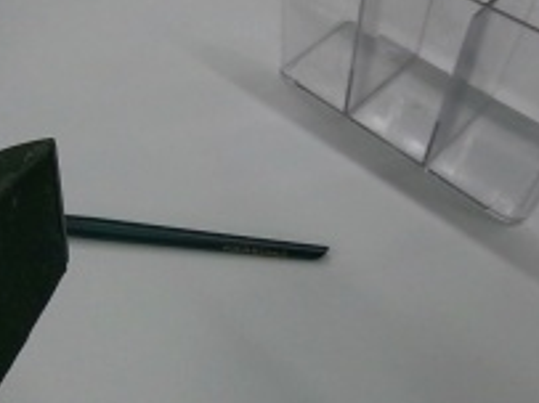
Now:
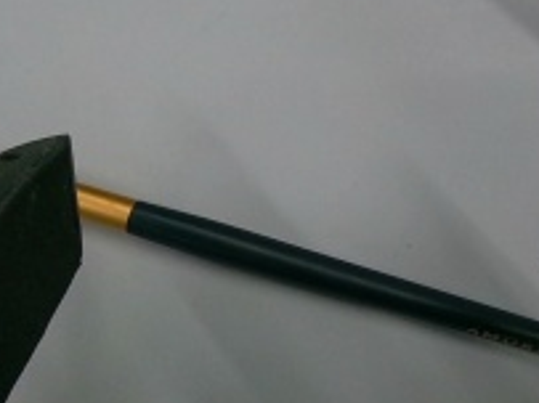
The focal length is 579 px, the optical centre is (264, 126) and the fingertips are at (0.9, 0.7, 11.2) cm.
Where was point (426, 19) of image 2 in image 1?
[206, 105]
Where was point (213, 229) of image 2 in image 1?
[108, 223]
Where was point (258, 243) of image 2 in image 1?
[129, 225]
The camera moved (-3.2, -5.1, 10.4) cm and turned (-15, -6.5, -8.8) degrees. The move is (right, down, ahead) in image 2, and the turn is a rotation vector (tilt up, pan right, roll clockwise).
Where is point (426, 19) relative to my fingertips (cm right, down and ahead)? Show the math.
Same point in image 1: (206, 105)
Lens distortion: small
Corrected for the turn = (206, 105) rotated by (15, 6.5, 8.8) degrees = (287, -55)
Disparity in x = 287 - 426 = -139 px
Pixels from centre = 287 - 264 = 23 px
Depth = (focal length * move right - pixels from centre * move ahead) / disparity = (579 * (-3.2) - 23 * 10.4) / (-139) = (-1852.8 - 239.2) / (-139) = -2092 / (-139) = 15.1 cm
Right of the camera = (x - centre x) * depth / focal length = (426 - 264) * 15.1 / 579 = 4.2 cm
Down from the camera = (y - centre y) * depth / focal length = (19 - 126) * 15.1 / 579 = -2.8 cm
From the fingertips = (right, down, depth) - fingertips = (4.2, -2.8, 15.1) - (0.9, 0.7, 11.2) = (3.3, -3.5, 3.9) cm
Between the fingers? no
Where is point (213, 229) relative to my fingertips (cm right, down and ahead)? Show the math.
Same point in image 1: (108, 223)
Lens distortion: small
Corrected for the turn = (108, 223) rotated by (15, 6.5, 8.8) degrees = (176, 51)
Disparity in y = 51 - 229 = -178 px
Pixels from centre = 51 - 126 = -75 px
Depth = (focal length * move down - pixels from centre * move ahead) / disparity = (579 * (-5.1) - (-75) * 10.4) / (-178) = (-2952.9 - (-780)) / (-178) = -2172.9 / (-178) = 12.2 cm
Right of the camera = (x - centre x) * depth / focal length = (213 - 264) * 12.2 / 579 = -1.1 cm
Down from the camera = (y - centre y) * depth / focal length = (229 - 126) * 12.2 / 579 = 2.2 cm
From the fingertips = (right, down, depth) - fingertips = (-1.1, 2.2, 12.2) - (0.9, 0.7, 11.2) = (-2.0, 1.5, 1.0) cm
Between the fingers? maybe
